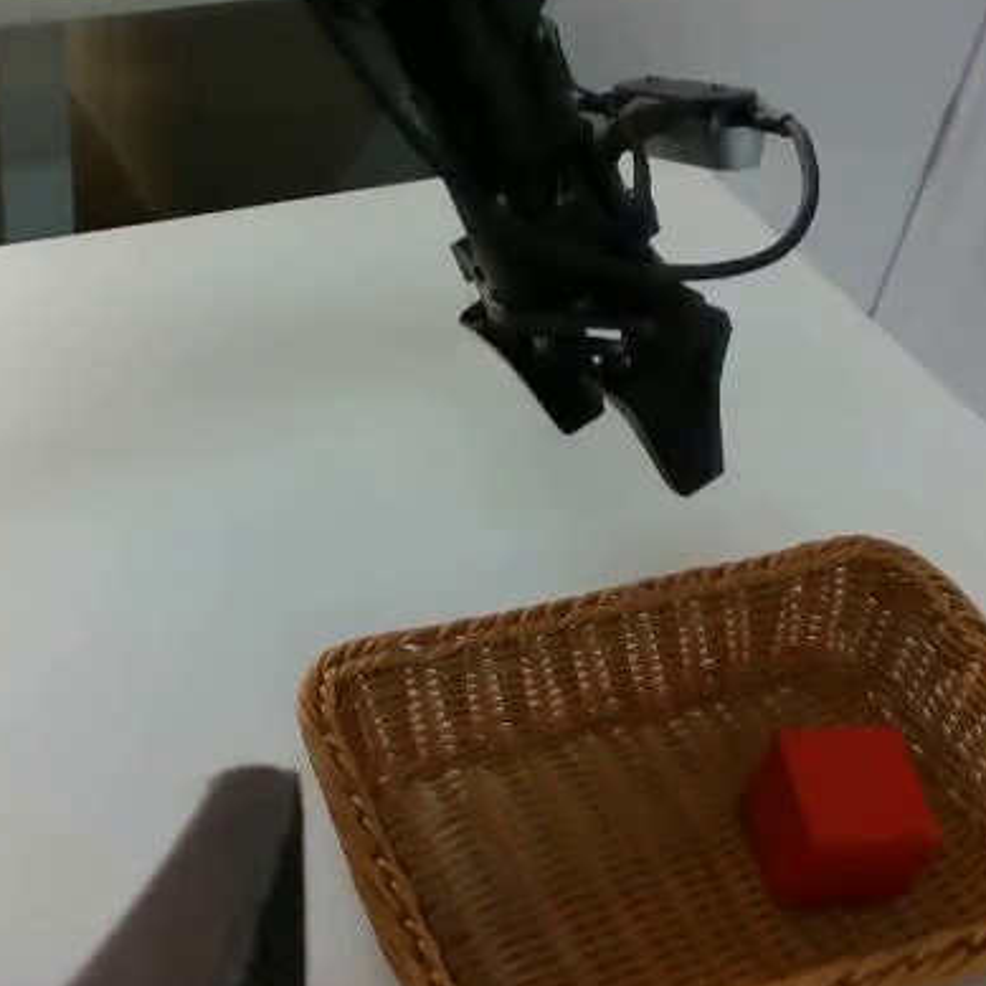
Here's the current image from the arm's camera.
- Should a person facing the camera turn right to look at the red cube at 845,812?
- no
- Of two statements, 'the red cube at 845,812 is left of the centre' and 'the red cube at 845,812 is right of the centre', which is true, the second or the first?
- the second
